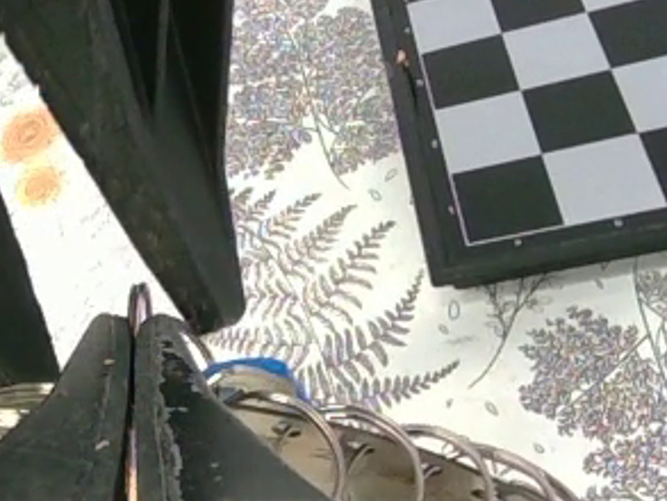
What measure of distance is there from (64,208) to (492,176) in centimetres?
20.4

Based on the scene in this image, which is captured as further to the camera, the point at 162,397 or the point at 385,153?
the point at 385,153

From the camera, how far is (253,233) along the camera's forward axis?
441 millimetres

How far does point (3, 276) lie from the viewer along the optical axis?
0.577 feet

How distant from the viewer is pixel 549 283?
40.0 centimetres

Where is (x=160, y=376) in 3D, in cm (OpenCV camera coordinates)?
(-2.0, 1.5, 11.3)

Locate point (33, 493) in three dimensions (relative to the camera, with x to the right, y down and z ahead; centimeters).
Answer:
(-2.4, 2.0, 7.8)

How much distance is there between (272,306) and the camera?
41.8cm

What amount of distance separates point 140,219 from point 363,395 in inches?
9.89

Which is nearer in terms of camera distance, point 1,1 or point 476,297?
point 1,1

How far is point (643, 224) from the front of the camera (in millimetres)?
385

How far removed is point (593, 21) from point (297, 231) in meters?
0.15

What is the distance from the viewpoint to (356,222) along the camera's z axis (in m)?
0.43

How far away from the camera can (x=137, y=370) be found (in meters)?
0.12

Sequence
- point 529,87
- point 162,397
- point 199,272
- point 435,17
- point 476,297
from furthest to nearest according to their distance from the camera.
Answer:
point 435,17 → point 529,87 → point 476,297 → point 199,272 → point 162,397

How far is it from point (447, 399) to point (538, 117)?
0.405 ft

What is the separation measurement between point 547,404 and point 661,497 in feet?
0.15

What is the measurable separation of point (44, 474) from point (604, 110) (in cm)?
36.5

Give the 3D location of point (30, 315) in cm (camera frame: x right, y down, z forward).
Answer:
(-5.7, 1.2, 17.9)

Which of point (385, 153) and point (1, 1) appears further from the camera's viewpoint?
point (385, 153)

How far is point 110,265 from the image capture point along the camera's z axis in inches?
17.60

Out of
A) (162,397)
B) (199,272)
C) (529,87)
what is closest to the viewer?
(162,397)

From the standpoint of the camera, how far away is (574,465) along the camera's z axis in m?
0.36
